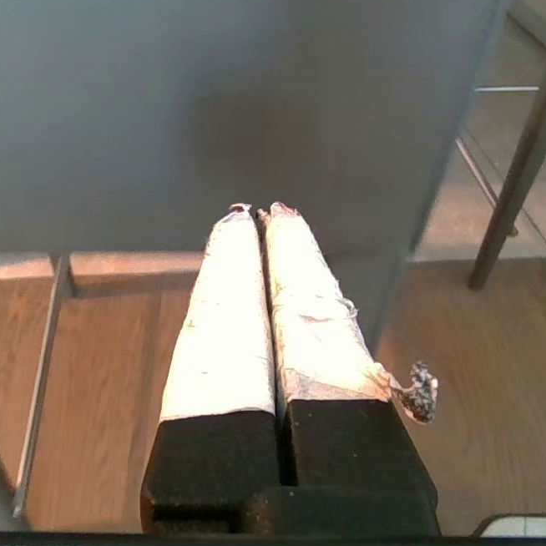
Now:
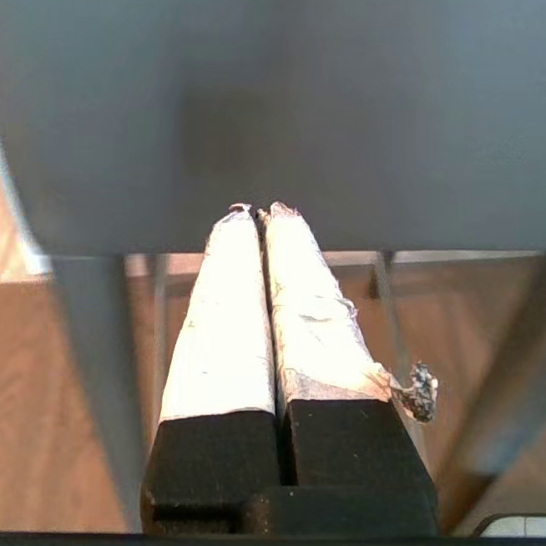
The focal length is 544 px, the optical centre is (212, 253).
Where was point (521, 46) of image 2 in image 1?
[110, 51]
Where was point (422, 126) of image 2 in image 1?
[59, 132]
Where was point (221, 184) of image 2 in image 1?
out of view
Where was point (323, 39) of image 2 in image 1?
out of view
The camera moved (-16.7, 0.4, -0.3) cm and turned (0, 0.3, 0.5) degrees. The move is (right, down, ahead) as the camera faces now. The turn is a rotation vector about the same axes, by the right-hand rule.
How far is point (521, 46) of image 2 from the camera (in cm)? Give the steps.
Same point in image 1: (110, 51)
Lens distortion: small
Without the rotation = (110, 51) rotated by (0, -0.3, -0.5) degrees = (105, 52)
Shift in x = 105 - 521 = -416 px
Pixels from centre = 105 - 212 = -107 px
Depth = (focal length × move right - pixels from centre × move ahead) / shift = (544 × (-16.7) - (-107) × (-0.3)) / (-416) = (-9084.8 - 32.1) / (-416) = -9116.9 / (-416) = 21.9 cm
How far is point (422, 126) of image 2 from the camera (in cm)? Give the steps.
Same point in image 1: (59, 132)
Lens distortion: small
Without the rotation = (59, 132) rotated by (0, -0.3, -0.5) degrees = (55, 133)
Shift in x = 55 - 422 = -367 px
Pixels from centre = 55 - 212 = -157 px
Depth = (focal length × move right - pixels from centre × move ahead) / shift = (544 × (-16.7) - (-157) × (-0.3)) / (-367) = (-9084.8 - 47.1) / (-367) = -9131.9 / (-367) = 24.9 cm
